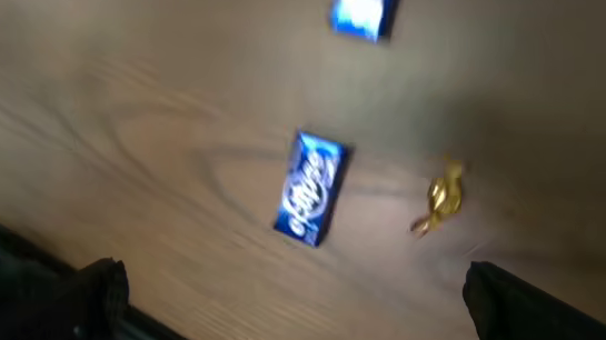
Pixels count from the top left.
<question>What direction, left or right, puts the gripper in line with the gold candy? Format: JSON</question>
<answer>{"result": "right"}</answer>
